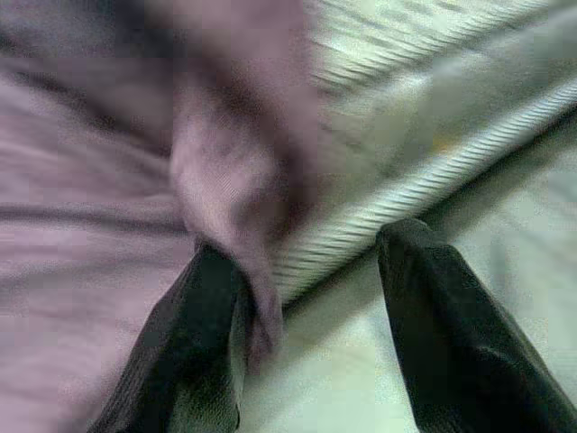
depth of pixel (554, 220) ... 81.6 centimeters
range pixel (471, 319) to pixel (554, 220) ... 94.1 centimeters
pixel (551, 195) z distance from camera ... 83.1 centimeters
